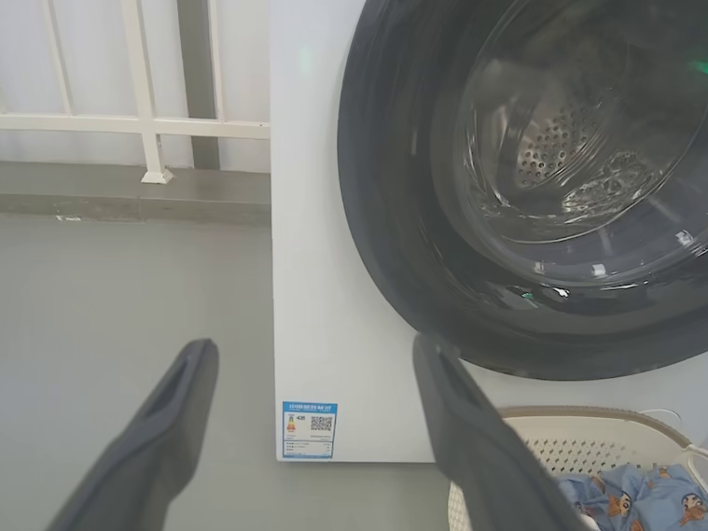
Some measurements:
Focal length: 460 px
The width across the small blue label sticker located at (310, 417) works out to 0.07 meters.
